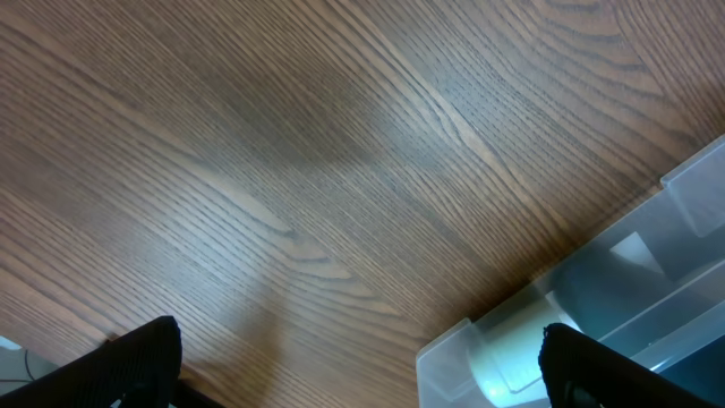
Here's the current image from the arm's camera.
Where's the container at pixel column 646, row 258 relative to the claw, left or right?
right
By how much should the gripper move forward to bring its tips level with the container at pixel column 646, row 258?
8.1 in
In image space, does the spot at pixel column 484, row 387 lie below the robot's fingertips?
yes
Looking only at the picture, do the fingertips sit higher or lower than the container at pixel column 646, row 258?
lower
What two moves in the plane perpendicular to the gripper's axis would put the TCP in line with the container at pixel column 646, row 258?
right by 10.1 in, then down by 4.6 in
